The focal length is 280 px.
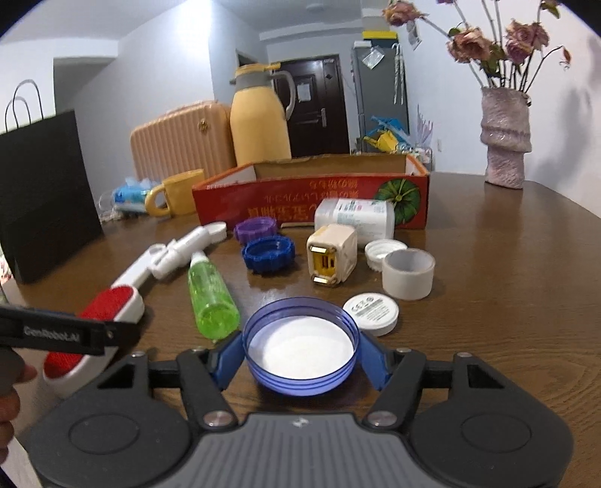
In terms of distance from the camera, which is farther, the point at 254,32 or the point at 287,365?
the point at 254,32

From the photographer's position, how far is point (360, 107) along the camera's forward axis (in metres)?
2.670

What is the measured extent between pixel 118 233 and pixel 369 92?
9.815 ft

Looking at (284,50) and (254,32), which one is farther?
(284,50)

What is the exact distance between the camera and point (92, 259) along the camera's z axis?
404mm

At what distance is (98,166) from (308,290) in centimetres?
427.6

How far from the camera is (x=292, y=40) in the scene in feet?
11.707

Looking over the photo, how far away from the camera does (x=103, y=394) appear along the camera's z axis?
54 mm

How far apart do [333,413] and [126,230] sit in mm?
623

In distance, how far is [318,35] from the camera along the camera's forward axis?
11.254 feet

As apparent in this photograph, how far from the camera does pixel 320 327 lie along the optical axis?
0.156m

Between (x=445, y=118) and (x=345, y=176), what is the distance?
1.667 meters

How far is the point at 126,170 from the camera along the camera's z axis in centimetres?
297.3

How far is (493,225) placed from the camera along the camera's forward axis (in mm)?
327

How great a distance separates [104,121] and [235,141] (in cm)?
362.2

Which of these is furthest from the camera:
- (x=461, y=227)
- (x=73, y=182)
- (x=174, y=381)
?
(x=73, y=182)

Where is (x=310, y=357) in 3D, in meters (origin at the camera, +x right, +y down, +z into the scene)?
(0.004, 0.044, 0.139)

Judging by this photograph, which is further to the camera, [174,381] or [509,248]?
[509,248]

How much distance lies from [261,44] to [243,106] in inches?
180.77

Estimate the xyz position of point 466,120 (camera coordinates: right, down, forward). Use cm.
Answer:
(86.9, -79.5, 112.9)

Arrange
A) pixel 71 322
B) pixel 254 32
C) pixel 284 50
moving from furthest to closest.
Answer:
pixel 284 50, pixel 254 32, pixel 71 322

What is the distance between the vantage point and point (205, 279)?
0.728ft

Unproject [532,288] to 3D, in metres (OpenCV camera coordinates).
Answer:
(0.218, 0.017, 0.197)
